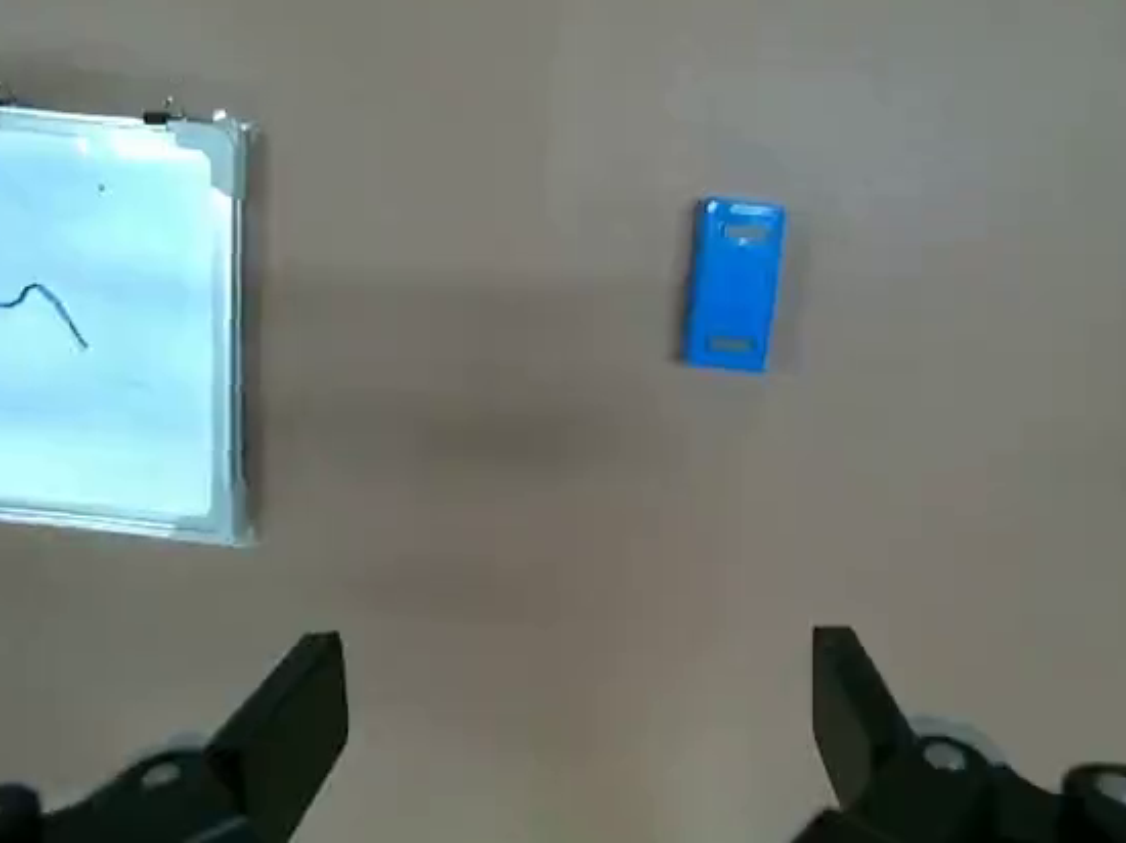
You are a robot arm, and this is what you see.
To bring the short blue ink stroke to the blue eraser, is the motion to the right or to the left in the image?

right

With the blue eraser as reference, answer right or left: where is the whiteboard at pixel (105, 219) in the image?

left

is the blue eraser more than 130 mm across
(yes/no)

no

